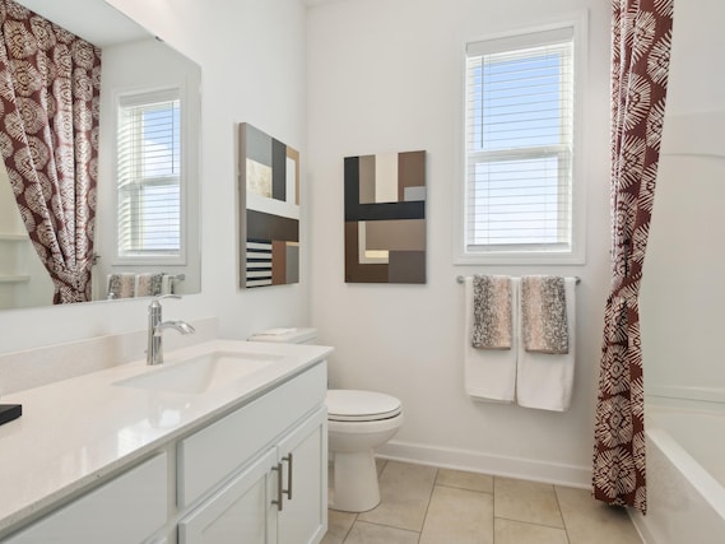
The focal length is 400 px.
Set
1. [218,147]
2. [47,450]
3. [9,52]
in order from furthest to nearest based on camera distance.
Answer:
[218,147] > [9,52] > [47,450]

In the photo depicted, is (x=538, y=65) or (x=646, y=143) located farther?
(x=538, y=65)

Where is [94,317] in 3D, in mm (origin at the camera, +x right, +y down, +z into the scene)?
(-813, 140, 1266)

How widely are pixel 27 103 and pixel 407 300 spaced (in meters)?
1.80

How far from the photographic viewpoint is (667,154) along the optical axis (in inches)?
79.1

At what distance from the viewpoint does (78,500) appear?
0.62m

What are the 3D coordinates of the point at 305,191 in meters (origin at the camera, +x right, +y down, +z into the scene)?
(-0.35, -0.50, 2.53)

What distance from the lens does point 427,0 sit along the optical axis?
2276 millimetres

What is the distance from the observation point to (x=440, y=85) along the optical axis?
7.41 feet

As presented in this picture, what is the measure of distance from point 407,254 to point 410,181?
414 mm

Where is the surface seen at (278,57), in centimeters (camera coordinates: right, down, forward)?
(-46, -117, 224)

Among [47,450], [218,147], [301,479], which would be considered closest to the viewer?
[47,450]

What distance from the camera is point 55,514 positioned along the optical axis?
0.58m

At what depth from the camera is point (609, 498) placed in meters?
1.66

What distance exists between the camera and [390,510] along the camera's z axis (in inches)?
72.6

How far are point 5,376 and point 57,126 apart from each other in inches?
26.3

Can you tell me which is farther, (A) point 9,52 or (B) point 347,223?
(B) point 347,223

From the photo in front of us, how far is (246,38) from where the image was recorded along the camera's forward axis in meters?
1.96

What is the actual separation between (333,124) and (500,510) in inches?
89.1

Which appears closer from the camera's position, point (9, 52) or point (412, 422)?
point (9, 52)

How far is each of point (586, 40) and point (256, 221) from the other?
1.89 metres

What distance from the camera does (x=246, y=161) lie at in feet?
6.22

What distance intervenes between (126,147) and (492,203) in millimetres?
1731
